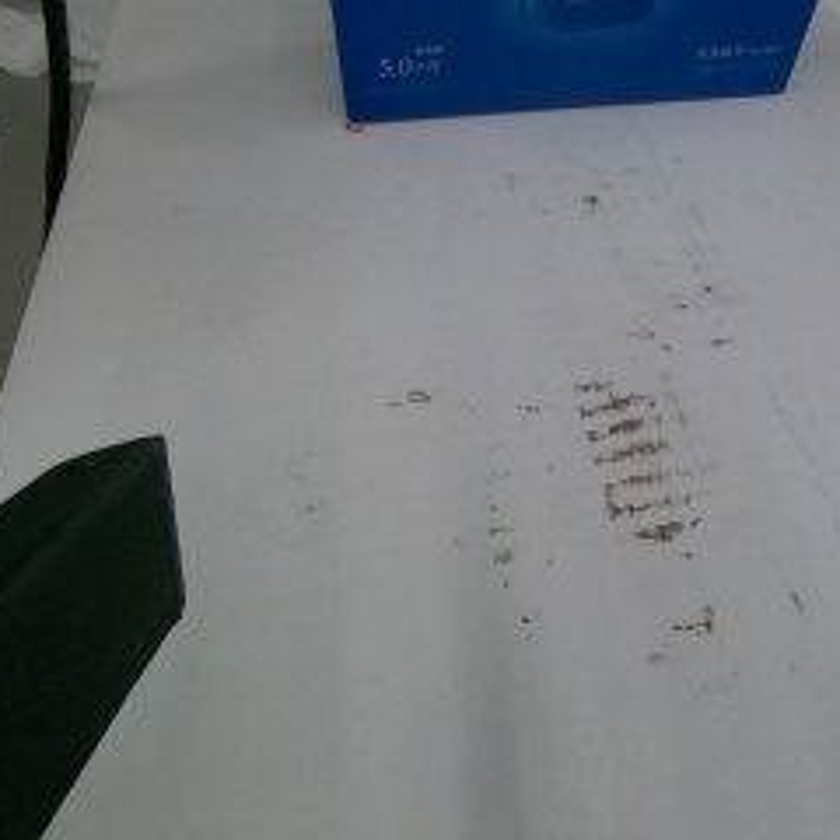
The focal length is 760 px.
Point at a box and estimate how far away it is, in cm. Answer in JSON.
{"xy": [572, 54], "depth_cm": 39.0}
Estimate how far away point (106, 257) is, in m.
0.344
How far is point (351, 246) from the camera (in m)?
0.348
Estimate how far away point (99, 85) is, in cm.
43.0
